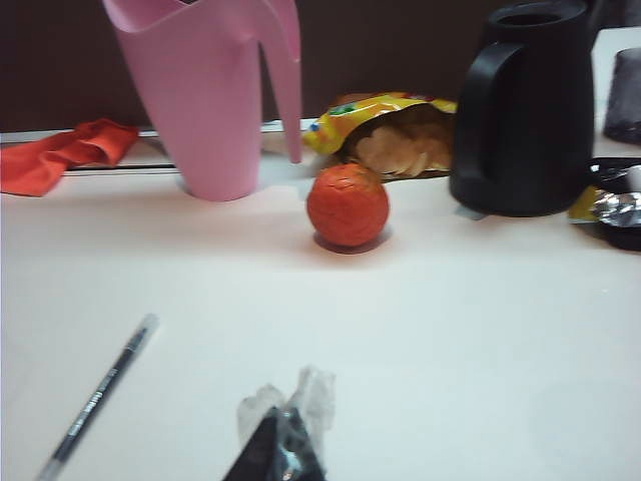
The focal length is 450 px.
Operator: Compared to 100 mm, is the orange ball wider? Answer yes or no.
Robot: No.
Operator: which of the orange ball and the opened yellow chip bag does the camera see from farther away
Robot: The opened yellow chip bag, by depth.
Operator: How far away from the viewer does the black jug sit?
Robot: 385 mm.
